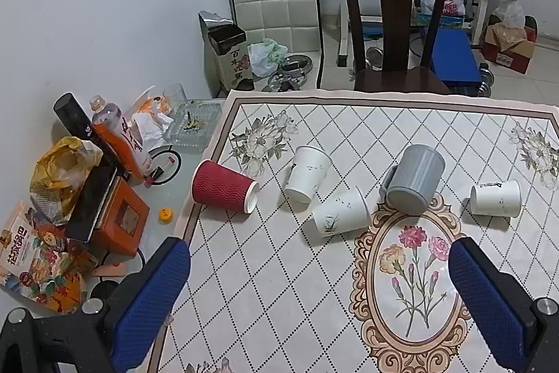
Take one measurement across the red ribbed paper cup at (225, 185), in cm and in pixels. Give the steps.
Physical size ≈ 7.5 cm
Opposite edges: (219, 208), (231, 169)
Apparent size = √((231 − 219)² + (208 − 169)²) = 41 px
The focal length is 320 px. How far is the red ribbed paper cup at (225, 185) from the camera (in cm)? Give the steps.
Distance = focal length × physical size / apparent size = 320 × 7.5 / 41 = 58.5 cm
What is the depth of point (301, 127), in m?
0.71
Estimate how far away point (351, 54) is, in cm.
213.1
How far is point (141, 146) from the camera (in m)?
0.62
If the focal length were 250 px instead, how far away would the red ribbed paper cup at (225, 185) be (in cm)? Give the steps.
Distance = focal length × physical size / apparent size = 250 × 7.5 / 41 = 45.7 cm
